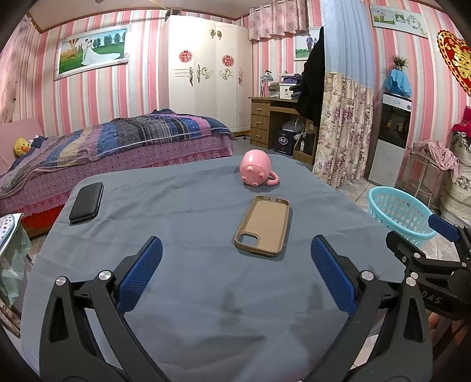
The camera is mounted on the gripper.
Input: In the picture, would the black phone be moved right or left to get to the grey-blue cloth at (223, 313)?
Output: right
Input: left or right: which way does the black phone go to reach the tan phone case at (265, 219)?
Output: right
Input: Given that the black phone won't move, must the pink pig-shaped mug go left or right to reach it?
Output: left
Input: If someone slid the pink pig-shaped mug over to the grey-blue cloth at (223, 313), would it travel up or down in the frame?
Output: down
Input: Take the grey-blue cloth at (223, 313) as the reference point: in the frame, is the tan phone case at (265, 219) up or down from it?
Output: up
Input: Compared with 4 cm, is the pink pig-shaped mug wider? (yes/no)
Output: Yes.
